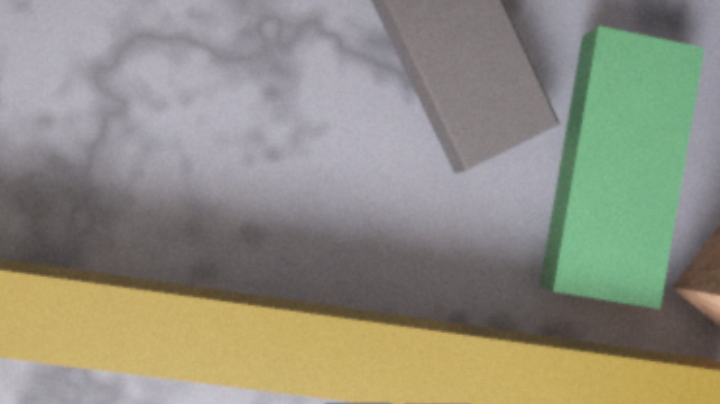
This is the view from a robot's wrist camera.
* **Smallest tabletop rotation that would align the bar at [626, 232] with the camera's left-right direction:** 80 degrees
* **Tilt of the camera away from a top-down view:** 5 degrees
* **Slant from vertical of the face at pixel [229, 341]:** 90 degrees
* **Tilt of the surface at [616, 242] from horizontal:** 0 degrees
